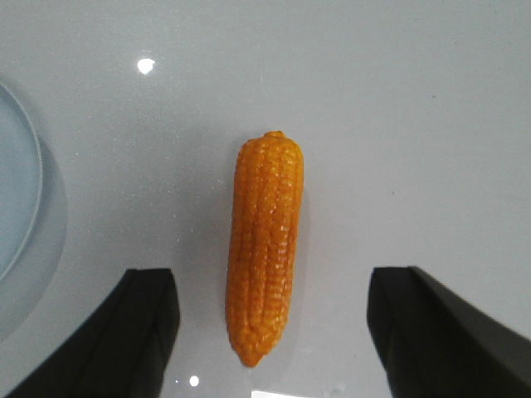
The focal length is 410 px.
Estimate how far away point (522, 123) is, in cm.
32.0
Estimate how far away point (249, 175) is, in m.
0.246
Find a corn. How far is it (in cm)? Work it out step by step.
Position in the image: (268, 176)
Endpoints: (255, 365), (272, 131)
Span in pixels = sqrt((272 - 255)^2 + (365 - 131)^2) = 235 px
Physical span: about 14.1 cm
Depth = focal length * physical span / span in pixels = 410 * 14.1 / 235 = 24.6 cm
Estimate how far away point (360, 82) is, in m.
0.315
